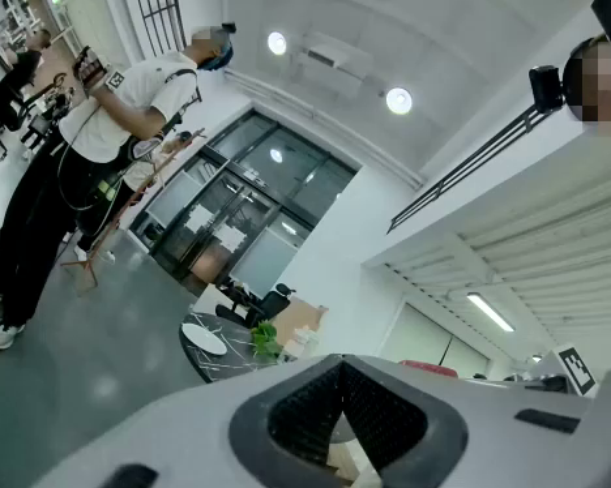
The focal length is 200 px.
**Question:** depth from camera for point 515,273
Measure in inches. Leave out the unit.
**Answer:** 63.7

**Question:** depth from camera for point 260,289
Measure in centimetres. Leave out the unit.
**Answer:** 376.7

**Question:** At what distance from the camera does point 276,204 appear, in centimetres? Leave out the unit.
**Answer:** 429.7

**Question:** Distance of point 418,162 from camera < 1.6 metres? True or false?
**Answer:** false

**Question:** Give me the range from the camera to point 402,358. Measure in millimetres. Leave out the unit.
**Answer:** 3356

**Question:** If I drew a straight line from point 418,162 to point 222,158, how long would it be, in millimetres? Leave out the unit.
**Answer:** 4551

